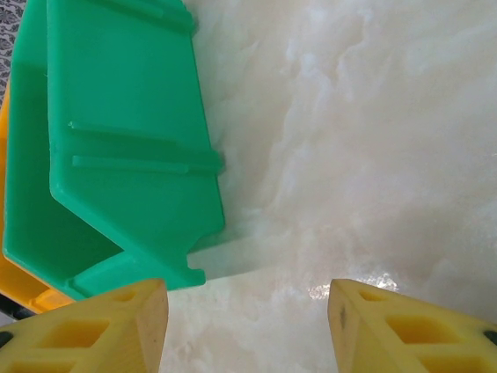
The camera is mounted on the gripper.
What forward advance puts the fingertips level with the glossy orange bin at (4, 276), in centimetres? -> 15.0 centimetres
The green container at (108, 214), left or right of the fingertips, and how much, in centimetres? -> 5.1 centimetres left
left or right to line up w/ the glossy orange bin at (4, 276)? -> left
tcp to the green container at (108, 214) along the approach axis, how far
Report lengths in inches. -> 1.5 inches
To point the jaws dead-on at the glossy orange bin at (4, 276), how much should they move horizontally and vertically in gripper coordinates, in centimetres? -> 20.2 centimetres left and 13.6 centimetres down
